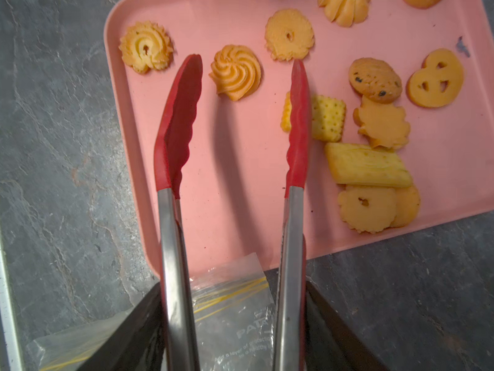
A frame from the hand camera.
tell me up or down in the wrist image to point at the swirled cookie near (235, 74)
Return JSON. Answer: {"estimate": "up"}
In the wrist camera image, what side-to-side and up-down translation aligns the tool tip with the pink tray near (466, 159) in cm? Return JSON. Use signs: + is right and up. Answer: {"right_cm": 19, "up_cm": 2}
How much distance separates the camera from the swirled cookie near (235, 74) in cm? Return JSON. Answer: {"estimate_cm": 16}
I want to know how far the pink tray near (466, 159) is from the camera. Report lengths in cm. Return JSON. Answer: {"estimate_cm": 17}
